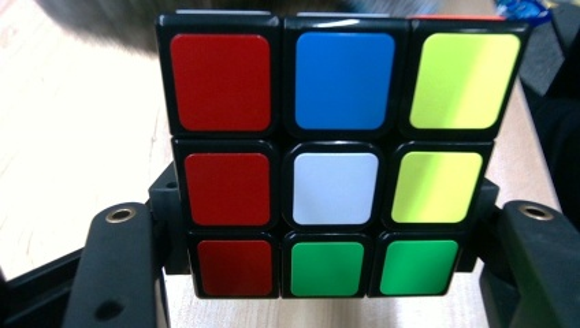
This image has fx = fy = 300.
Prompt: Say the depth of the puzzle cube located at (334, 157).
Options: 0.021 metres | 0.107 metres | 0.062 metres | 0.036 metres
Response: 0.062 metres

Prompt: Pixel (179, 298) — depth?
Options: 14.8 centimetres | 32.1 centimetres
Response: 14.8 centimetres

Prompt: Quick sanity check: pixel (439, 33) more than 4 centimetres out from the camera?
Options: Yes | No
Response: Yes

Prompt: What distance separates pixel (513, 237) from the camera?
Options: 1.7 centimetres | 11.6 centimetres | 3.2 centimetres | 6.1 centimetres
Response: 6.1 centimetres

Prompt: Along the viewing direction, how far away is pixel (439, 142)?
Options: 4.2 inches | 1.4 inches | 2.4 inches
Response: 2.4 inches

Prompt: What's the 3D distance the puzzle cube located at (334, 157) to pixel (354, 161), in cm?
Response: 0.5 centimetres

